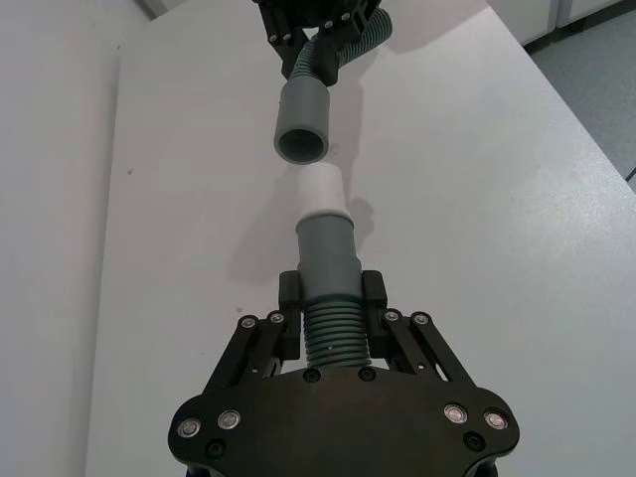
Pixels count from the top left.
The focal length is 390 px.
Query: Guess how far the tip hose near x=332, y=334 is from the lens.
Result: Depth: 5.7 inches.
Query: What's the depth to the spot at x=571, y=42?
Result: Estimated at 51.7 inches.
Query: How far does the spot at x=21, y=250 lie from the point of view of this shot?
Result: It's 16.0 inches away.
